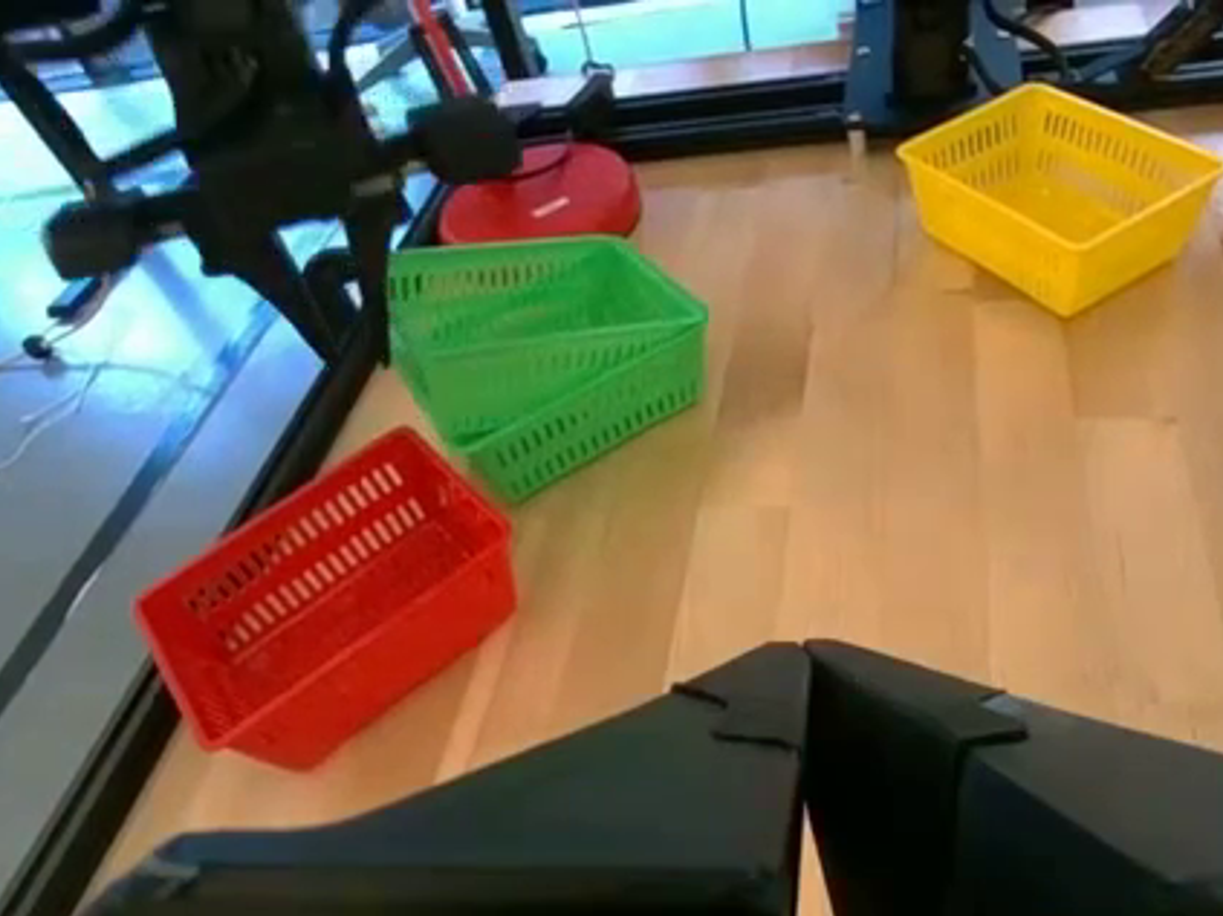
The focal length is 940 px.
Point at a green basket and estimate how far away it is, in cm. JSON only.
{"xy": [524, 316], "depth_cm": 57.4}
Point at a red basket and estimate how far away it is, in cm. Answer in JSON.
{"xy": [351, 590], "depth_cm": 49.0}
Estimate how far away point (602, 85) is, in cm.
78.1
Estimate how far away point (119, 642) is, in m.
1.788
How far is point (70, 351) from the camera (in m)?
2.628
